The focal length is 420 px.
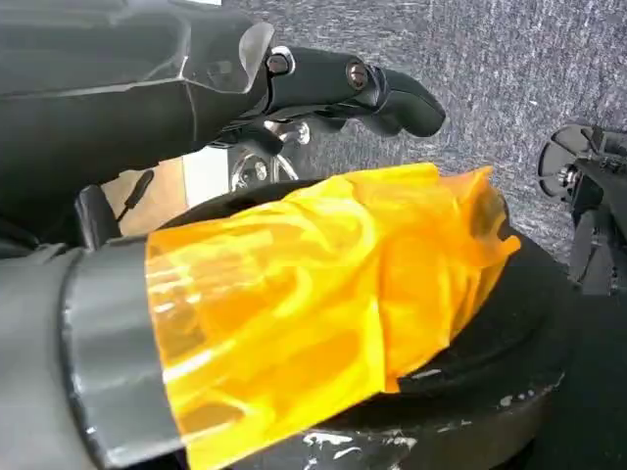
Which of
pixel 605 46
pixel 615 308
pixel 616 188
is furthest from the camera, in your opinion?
pixel 605 46

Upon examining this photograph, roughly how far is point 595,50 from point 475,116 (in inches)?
7.18

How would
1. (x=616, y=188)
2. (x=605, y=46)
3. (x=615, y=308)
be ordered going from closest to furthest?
1. (x=615, y=308)
2. (x=616, y=188)
3. (x=605, y=46)

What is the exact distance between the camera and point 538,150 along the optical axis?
630 millimetres

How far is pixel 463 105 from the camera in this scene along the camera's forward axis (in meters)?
0.689

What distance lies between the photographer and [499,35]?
0.632m

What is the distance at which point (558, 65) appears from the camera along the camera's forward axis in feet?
1.930

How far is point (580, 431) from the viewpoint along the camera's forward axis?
0.360 feet

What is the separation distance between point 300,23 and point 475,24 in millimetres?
372

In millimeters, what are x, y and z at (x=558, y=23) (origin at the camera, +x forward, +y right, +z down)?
(578, 349, -301)

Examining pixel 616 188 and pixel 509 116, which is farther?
pixel 509 116

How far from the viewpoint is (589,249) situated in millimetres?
304

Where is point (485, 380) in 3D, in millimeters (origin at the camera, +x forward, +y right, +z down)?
(75, 31, 27)

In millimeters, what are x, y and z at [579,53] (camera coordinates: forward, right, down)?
(569, 373, -256)

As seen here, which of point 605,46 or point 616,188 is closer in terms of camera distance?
point 616,188

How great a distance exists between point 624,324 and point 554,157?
1.692 ft

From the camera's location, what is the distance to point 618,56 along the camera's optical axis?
0.541 meters

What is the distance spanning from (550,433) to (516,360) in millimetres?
47

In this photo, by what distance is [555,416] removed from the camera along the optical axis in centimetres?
11.3

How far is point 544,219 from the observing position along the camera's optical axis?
2.123 feet

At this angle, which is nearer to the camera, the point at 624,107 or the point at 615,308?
the point at 615,308
